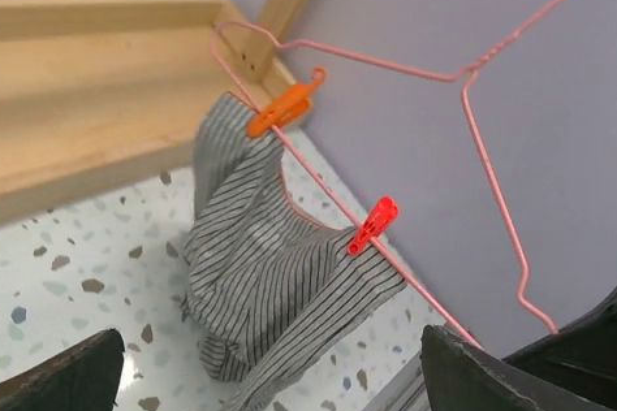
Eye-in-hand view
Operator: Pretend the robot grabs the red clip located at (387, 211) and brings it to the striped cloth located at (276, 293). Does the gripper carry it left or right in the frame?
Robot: Left
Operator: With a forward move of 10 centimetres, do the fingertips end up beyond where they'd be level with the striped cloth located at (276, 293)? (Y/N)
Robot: N
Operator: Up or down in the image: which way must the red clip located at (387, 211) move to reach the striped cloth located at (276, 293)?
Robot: Down
